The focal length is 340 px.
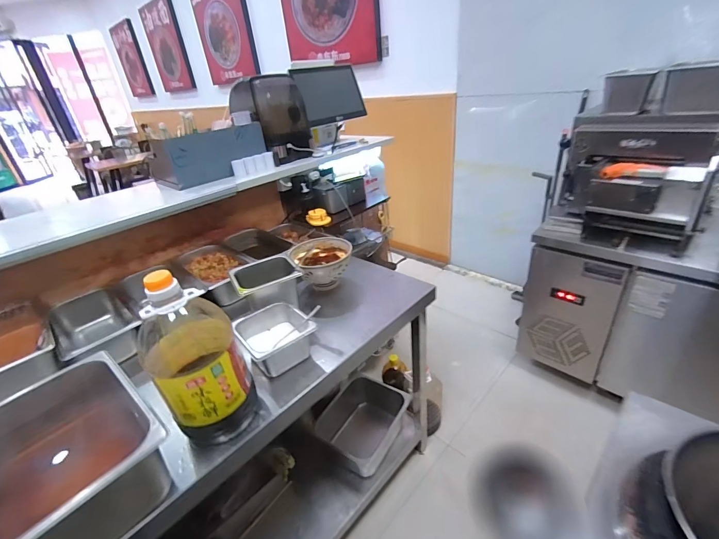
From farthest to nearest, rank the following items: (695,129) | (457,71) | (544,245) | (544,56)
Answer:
(457,71), (544,56), (544,245), (695,129)

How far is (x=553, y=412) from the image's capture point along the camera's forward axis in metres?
1.588

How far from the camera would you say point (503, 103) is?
2021 millimetres

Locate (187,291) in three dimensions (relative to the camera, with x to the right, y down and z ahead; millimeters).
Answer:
(-293, 37, 581)

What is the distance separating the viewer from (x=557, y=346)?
156.3 centimetres

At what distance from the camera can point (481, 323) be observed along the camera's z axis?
231.9 cm

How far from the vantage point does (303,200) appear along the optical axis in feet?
4.738

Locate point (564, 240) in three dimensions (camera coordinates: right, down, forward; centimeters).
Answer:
(82.6, -11.8, 137.8)

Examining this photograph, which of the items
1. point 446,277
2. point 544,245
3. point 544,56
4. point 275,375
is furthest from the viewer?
point 446,277

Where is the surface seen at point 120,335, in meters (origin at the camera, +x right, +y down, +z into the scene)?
(-0.618, 0.170, 0.883)

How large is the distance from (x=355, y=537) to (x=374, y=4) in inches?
105.09

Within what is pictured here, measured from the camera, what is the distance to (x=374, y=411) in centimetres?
147.4

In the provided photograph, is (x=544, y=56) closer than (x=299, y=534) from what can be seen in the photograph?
No

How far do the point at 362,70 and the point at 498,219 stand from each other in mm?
1372

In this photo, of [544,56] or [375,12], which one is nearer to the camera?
[544,56]

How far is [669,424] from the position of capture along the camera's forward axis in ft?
4.408

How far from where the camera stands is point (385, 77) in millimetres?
2294

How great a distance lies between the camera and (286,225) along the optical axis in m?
1.442

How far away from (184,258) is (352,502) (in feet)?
3.367

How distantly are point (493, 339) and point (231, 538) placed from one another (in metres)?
1.789

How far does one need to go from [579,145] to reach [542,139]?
2.396 feet

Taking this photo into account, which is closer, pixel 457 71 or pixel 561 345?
pixel 561 345

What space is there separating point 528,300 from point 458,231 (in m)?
1.056
